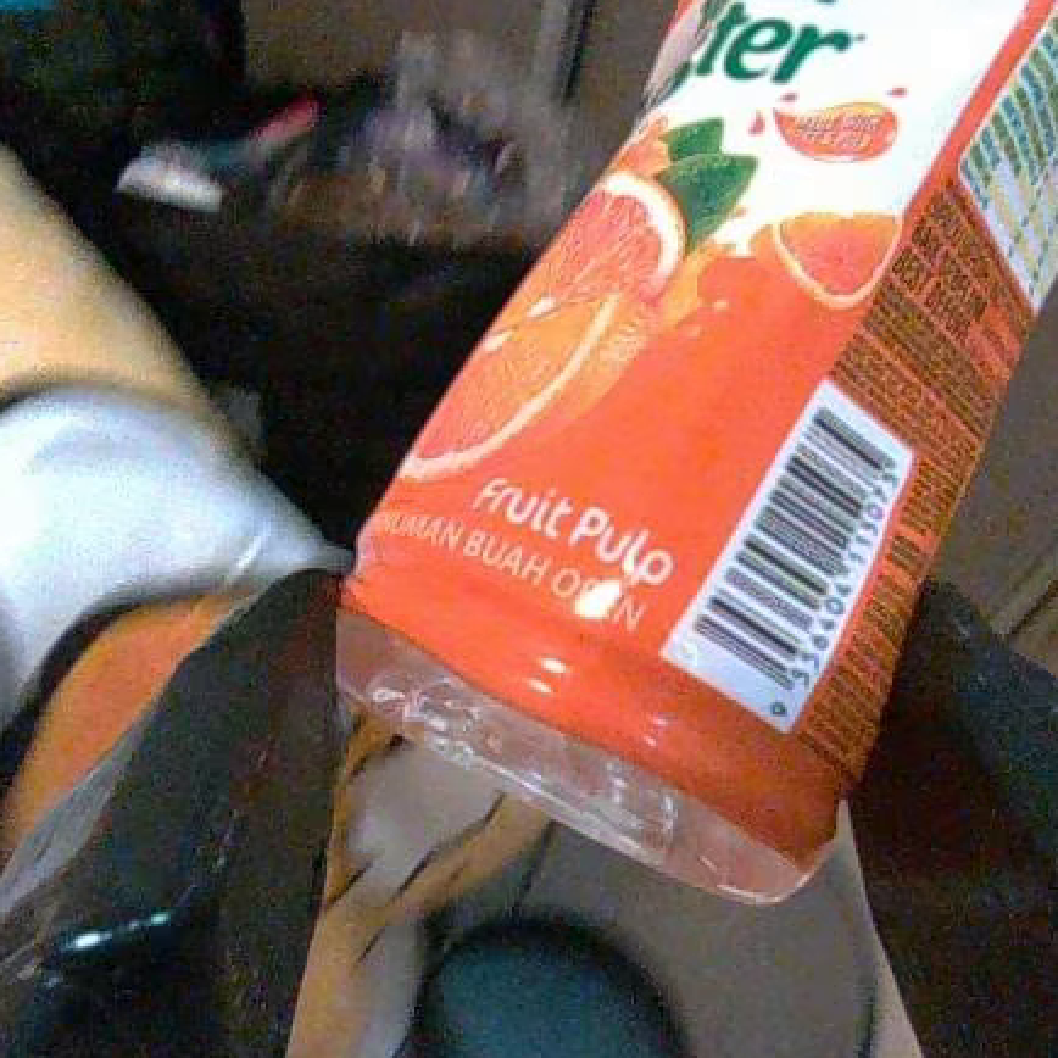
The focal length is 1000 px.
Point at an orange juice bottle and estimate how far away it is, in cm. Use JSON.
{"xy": [652, 542], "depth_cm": 7.9}
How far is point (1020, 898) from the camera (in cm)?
6.5
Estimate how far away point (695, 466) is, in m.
0.08
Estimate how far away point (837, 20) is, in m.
0.10
